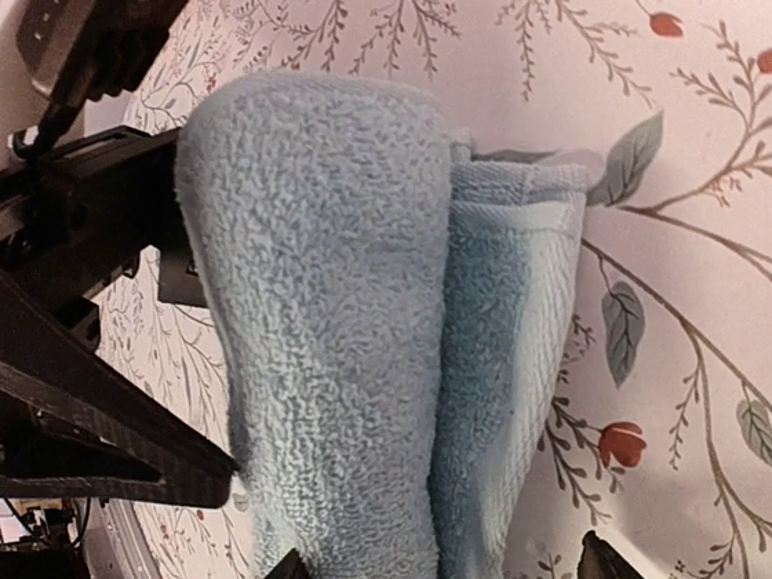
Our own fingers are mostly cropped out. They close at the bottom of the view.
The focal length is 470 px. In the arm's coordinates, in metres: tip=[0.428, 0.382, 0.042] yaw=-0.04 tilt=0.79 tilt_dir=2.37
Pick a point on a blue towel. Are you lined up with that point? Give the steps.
Blue towel: pixel (317, 179)
Going straight down, the gripper lands at: (488, 545)
Error right in the picture ~ -0.014 m
Error up in the picture ~ 0.082 m
Picture right, in the arm's axes = (cos(yaw), sin(yaw)) = (cos(-0.04), sin(-0.04)) = (0.999, -0.040)
Picture up, in the arm's axes = (-sin(yaw), cos(yaw)) = (0.040, 0.999)
Move = error right * picture right + error up * picture up = -0.014 * (0.999, -0.040) + 0.082 * (0.040, 0.999) = (-0.011, 0.082) m
New position = tip + move = (0.428, 0.382) + (-0.011, 0.082) = (0.417, 0.464) m
Distance to move = sqrt((-0.011)**2 + 0.082**2) = 0.083 m
Lined up (within 0.02 m)? 0.083 >= 0.02, so no
